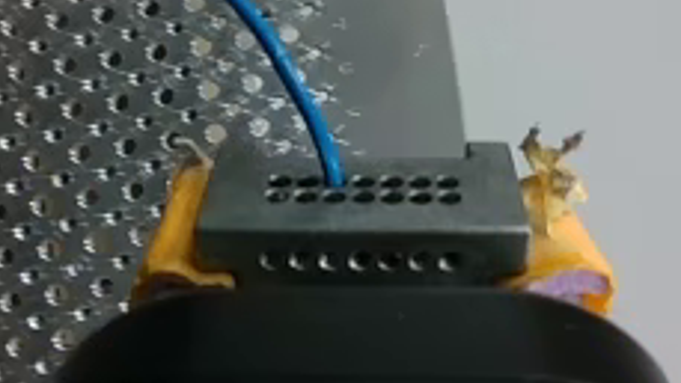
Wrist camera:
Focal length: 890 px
Prompt: Depth reading at pixel (34,93)? Round it. Reply in plain English.
Response: Depth: 40 cm.

Prompt: Give the depth of pixel (652,138) relative to the camera. Round it. Reply in plain English.
Response: 41 cm, roughly.

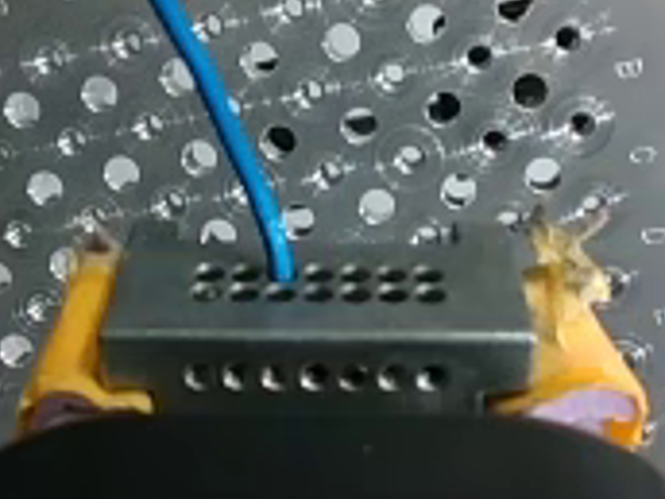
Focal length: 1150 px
Prompt: Depth reading at pixel (365,210)? Round it. Reply in plain English.
Response: Depth: 28 cm.

Prompt: Give the depth of pixel (71,466) relative to the camera. Round it. Reply in plain English.
Response: 9 cm, roughly.

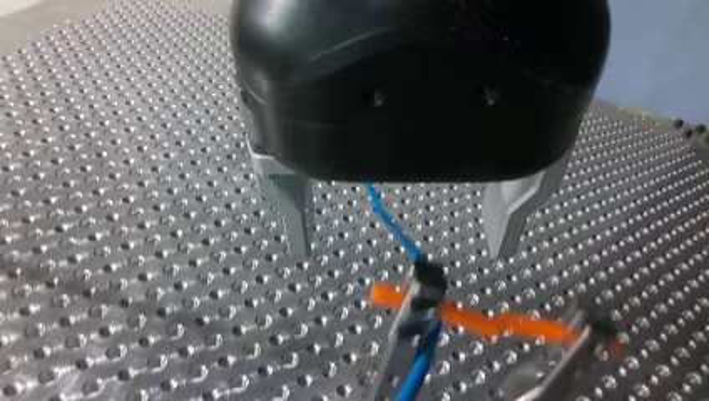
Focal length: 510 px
Prompt: Depth reading at pixel (652,251)? Round it. Reply in plain English.
Response: Depth: 42 cm.

Prompt: Give the depth of pixel (462,286) relative to the camera. Round it. Reply in plain English.
Response: 34 cm, roughly.

